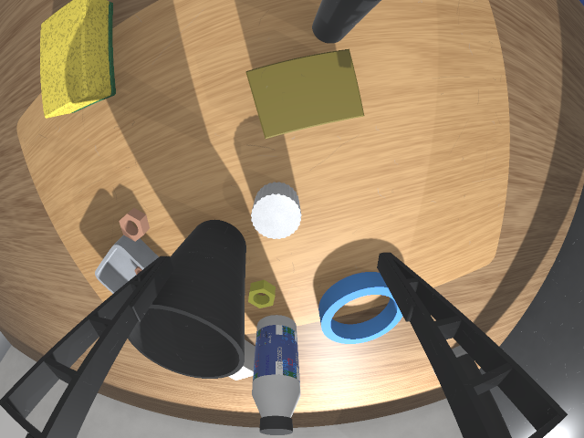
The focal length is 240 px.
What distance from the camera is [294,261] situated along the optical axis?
23.1cm

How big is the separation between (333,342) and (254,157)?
0.26 metres

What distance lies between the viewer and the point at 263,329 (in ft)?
0.82

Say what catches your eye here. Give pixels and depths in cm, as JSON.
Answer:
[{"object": "block", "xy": [306, 92], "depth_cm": 12.2}, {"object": "cap", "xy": [276, 211], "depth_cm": 17.6}, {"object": "nut", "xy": [259, 298], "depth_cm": 24.4}, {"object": "bottle", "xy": [276, 374], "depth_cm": 19.5}, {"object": "cup", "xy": [203, 298], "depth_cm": 11.6}, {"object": "cylinder", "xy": [339, 17], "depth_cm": 9.5}]

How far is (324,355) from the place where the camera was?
0.31 meters

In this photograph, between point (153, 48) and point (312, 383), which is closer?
point (153, 48)

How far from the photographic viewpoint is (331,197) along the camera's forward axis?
0.664ft

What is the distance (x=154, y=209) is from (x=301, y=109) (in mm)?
161

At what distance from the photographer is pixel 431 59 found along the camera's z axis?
14.8cm

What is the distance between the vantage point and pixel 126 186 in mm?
189

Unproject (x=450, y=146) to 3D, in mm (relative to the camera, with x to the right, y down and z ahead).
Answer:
(144, -66, 182)

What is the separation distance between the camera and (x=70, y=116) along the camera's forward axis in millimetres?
152

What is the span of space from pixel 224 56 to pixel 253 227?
145mm

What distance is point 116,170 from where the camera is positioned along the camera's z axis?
18.1cm

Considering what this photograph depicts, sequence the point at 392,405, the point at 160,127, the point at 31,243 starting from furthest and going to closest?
the point at 392,405 > the point at 31,243 > the point at 160,127

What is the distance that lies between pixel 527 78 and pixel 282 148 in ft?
0.94

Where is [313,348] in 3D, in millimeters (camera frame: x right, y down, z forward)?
(29, 177, 300)

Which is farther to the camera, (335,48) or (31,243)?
(31,243)
